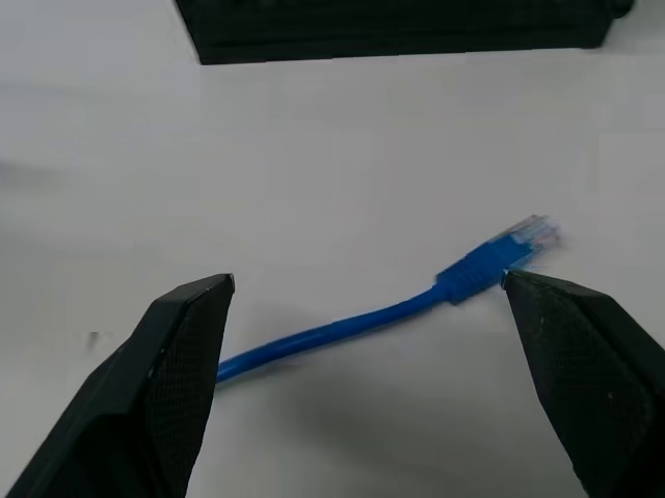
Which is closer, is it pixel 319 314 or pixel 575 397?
pixel 575 397

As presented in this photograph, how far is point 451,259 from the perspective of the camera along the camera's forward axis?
135mm

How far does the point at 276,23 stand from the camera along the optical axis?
0.194 meters

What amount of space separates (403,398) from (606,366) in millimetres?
53

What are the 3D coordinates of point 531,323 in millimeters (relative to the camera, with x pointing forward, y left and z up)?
(89, -45, -16)

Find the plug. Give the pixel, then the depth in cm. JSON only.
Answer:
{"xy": [498, 253], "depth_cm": 12.9}

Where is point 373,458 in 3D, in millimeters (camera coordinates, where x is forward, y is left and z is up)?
(92, -11, -47)

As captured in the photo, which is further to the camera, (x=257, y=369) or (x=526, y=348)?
(x=257, y=369)

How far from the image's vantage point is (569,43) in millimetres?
189

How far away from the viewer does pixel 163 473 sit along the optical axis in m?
0.063

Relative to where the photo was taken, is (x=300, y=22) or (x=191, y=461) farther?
(x=300, y=22)

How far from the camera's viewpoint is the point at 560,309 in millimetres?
78

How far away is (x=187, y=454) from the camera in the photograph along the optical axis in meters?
0.071

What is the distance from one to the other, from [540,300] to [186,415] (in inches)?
2.85

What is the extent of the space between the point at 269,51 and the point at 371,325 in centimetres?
15.6

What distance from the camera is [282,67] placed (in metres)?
0.210

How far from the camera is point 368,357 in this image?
118 millimetres

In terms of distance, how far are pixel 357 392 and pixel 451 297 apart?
0.041m

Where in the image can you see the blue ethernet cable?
(343,323)
